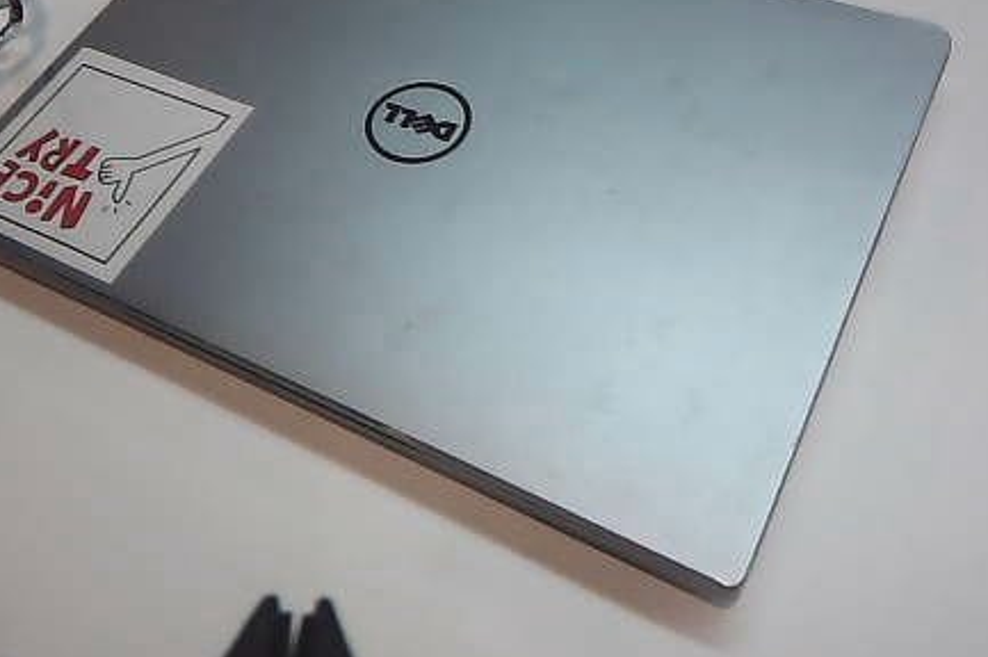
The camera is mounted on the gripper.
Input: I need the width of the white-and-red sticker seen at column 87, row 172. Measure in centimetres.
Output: 8.8cm
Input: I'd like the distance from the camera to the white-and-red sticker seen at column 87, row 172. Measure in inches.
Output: 15.8in
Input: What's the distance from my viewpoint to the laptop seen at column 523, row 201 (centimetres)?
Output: 36.2cm
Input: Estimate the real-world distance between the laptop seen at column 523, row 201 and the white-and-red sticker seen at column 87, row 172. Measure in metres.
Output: 0.168m
